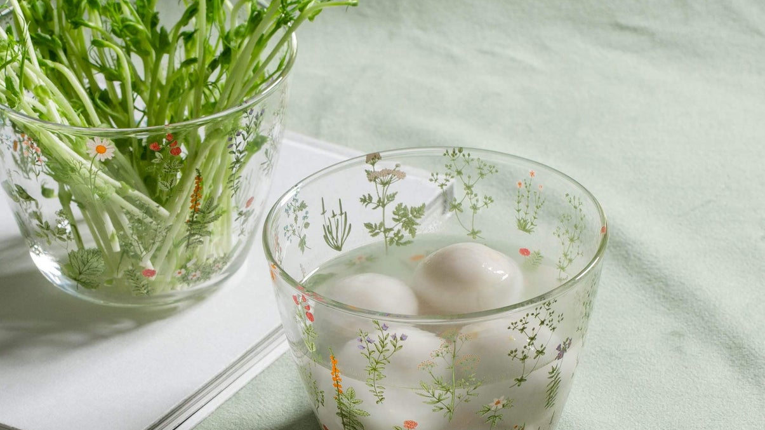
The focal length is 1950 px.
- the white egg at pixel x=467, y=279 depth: 75.3 centimeters.
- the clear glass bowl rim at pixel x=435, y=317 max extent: 12.5 centimeters.
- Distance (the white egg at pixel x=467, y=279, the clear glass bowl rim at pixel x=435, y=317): 6.0 centimeters.
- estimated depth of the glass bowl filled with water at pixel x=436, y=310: 75.7 centimeters.
